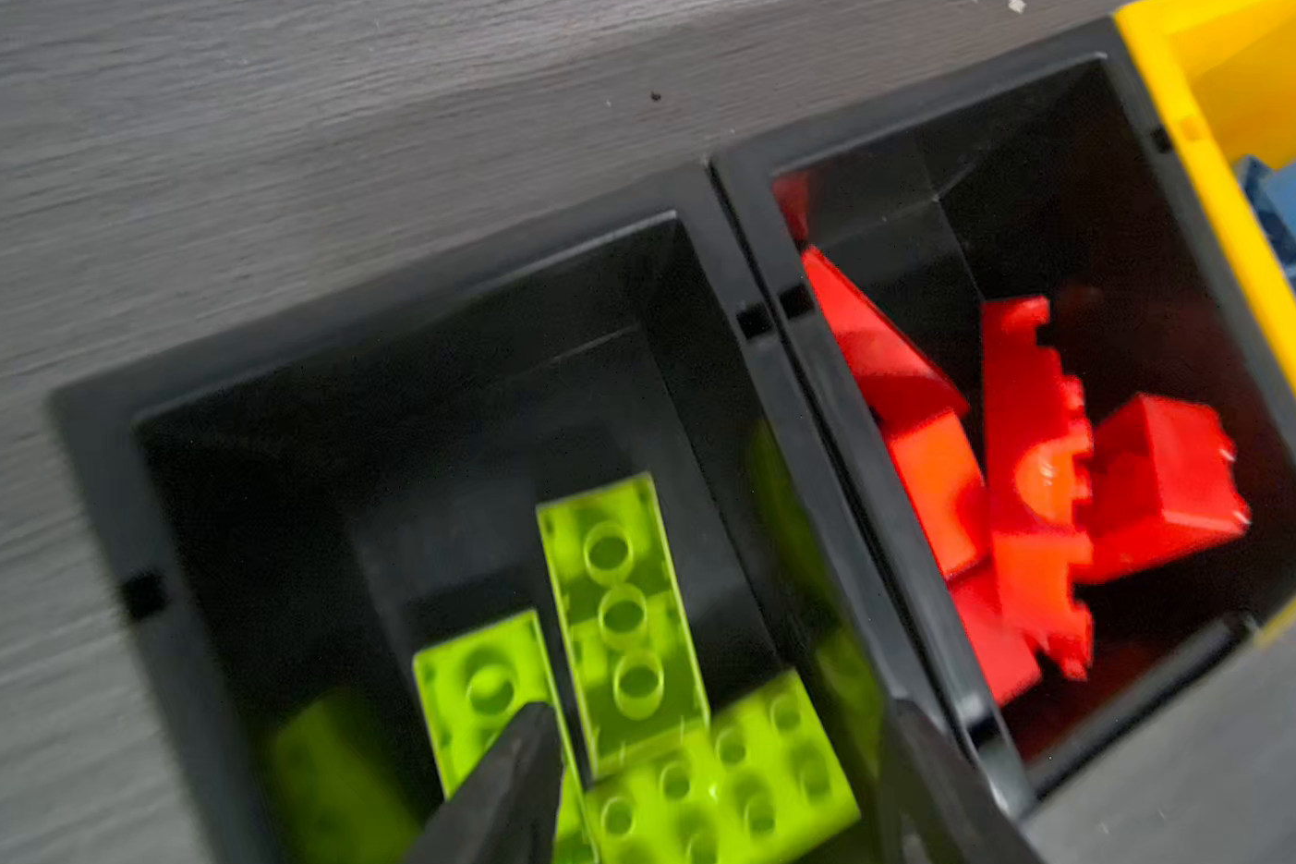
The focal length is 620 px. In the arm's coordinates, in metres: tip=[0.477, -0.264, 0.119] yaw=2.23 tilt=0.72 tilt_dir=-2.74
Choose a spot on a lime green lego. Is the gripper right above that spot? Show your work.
Lime green lego: at (632, 660)
Spot straight below the gripper: (651, 662)
Gap right in the picture ≈ -0.005 m
Gap up in the picture ≈ 0.001 m
Picture right, in the arm's axes = (cos(yaw), sin(yaw)) = (cos(2.23), sin(2.23)) = (-0.612, 0.790)
Picture up, in the arm's axes = (-sin(yaw), cos(yaw)) = (-0.790, -0.612)
Move = gap right × picture right + gap up × picture up = -0.005 × (-0.612, 0.790) + 0.001 × (-0.790, -0.612) = (0.002, -0.005) m
Goal = tip + move = (0.477, -0.264) + (0.002, -0.005) = (0.479, -0.269) m
Distance to move = √(0.002² + (-0.005)²) = 0.005 m
Lined up (within 0.02 m)? 0.005 < 0.02, so yes
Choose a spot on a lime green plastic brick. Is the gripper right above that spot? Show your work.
Lime green plastic brick: at (712, 814)
Spot straight below the gripper: (651, 662)
Gap right in the picture ≈ 0.016 m
Gap up in the picture ≈ -0.034 m
Picture right, in the arm's axes = (cos(yaw), sin(yaw)) = (cos(2.23), sin(2.23)) = (-0.612, 0.790)
Picture up, in the arm's axes = (-sin(yaw), cos(yaw)) = (-0.790, -0.612)
Move = gap right × picture right + gap up × picture up = 0.016 × (-0.612, 0.790) + (-0.034) × (-0.790, -0.612) = (0.017, 0.033) m
Goal = tip + move = (0.477, -0.264) + (0.017, 0.033) = (0.494, -0.231) m
Distance to move = √(0.017² + 0.033²) = 0.037 m
Lined up (within 0.02 m)? 0.037 ≥ 0.02, so no
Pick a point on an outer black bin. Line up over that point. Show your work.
Outer black bin: at (1001, 183)
Spot straight below the gripper: (651, 662)
Gap right in the picture ≈ 0.107 m
Gap up in the picture ≈ 0.132 m
Picture right, in the arm's axes = (cos(yaw), sin(yaw)) = (cos(2.23), sin(2.23)) = (-0.612, 0.790)
Picture up, in the arm's axes = (-sin(yaw), cos(yaw)) = (-0.790, -0.612)
Move = gap right × picture right + gap up × picture up = 0.107 × (-0.612, 0.790) + 0.132 × (-0.790, -0.612) = (-0.170, 0.004) m
Goal = tip + move = (0.477, -0.264) + (-0.170, 0.004) = (0.307, -0.260) m
Distance to move = √((-0.170)² + 0.004²) = 0.170 m
Lined up before moving (within 0.02 m)? 0.170 ≥ 0.02, so no
